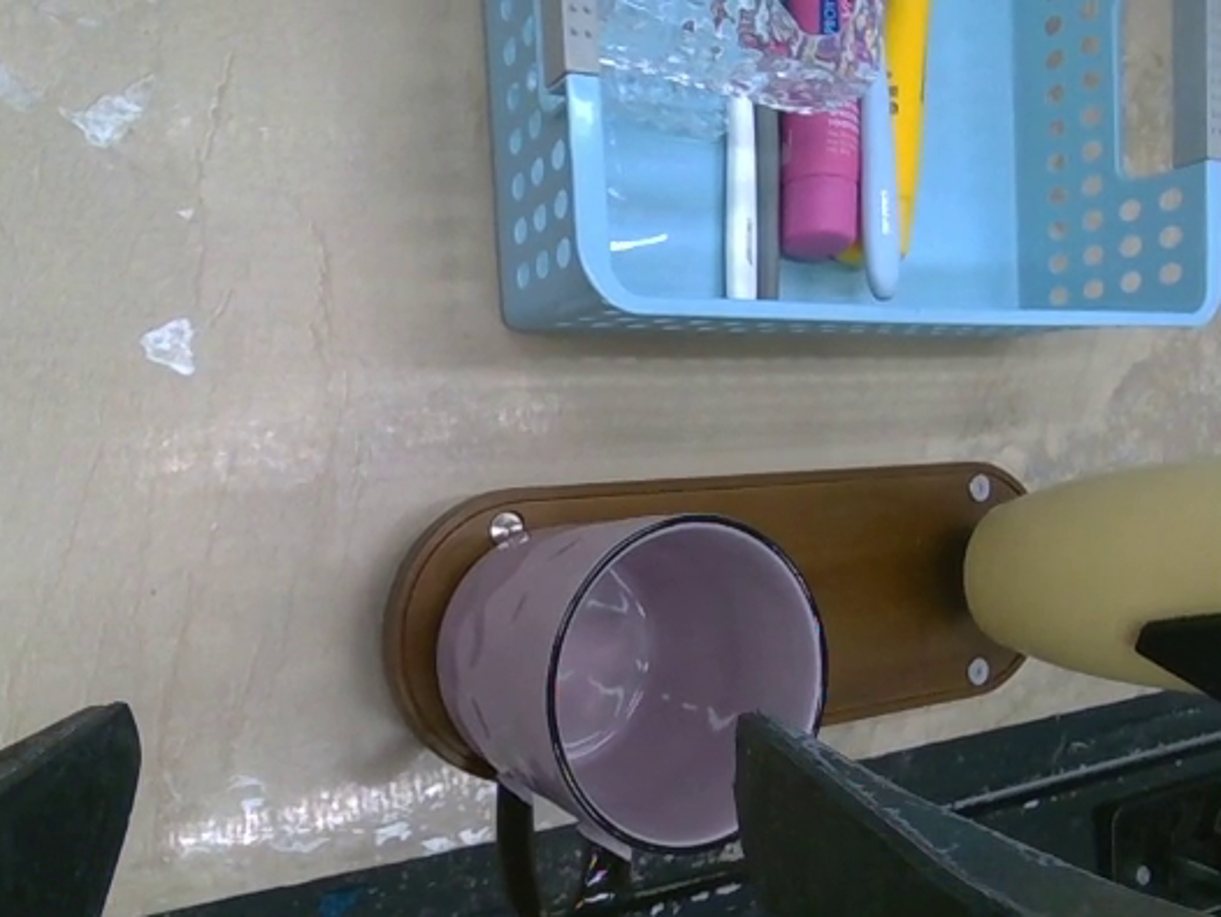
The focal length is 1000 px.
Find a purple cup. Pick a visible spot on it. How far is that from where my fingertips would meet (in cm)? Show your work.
Where the fingertips would meet: at (431, 728), depth ~ 14.8 cm
Purple cup: at (630, 627), depth ~ 34.4 cm
Ahead = object depth - fingertip depth = 34.4 - 14.8 = 19.6 cm
Right of the fingertips ~ 5.8 cm
Down from the fingertips ~ -0.2 cm
Distance = sqrt(ahead**2 + right**2 + down**2) = sqrt(19.6**2 + 5.8**2 + (-0.2)**2) = 20.4 cm
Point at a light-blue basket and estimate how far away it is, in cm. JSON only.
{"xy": [1059, 244], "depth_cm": 44.3}
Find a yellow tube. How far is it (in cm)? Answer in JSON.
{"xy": [901, 75], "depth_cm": 38.5}
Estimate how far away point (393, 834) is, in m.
0.352
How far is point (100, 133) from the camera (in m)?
0.302
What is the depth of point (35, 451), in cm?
29.9
